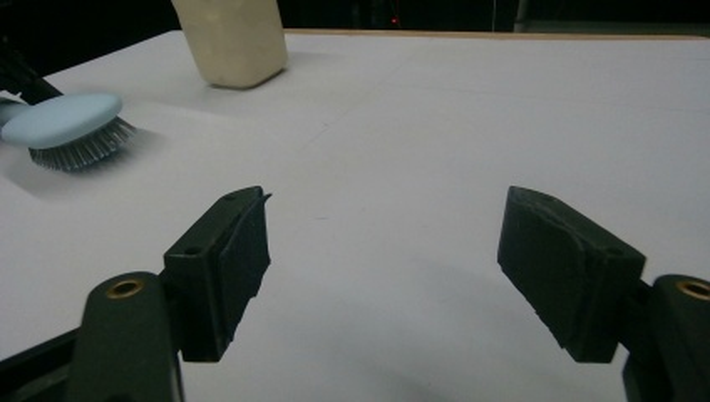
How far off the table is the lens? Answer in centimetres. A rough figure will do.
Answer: 13
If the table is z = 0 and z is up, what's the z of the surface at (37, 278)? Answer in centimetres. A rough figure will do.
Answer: 0
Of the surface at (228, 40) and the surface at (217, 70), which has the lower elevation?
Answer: surface at (217, 70)
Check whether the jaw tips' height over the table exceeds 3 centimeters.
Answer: yes
